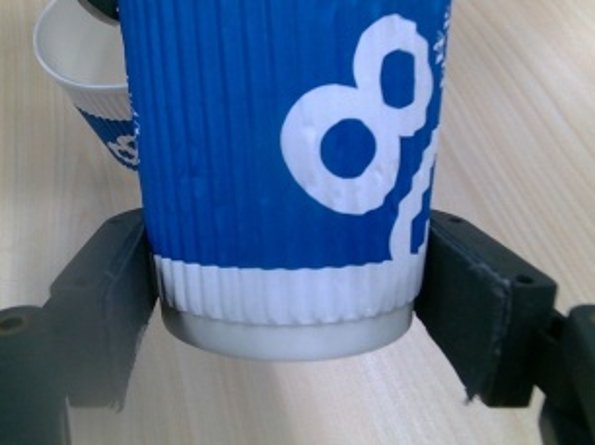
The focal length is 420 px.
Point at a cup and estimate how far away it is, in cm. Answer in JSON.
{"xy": [282, 154], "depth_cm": 6.4}
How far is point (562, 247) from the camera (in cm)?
22.1
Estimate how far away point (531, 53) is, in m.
0.287
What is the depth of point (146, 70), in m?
0.068
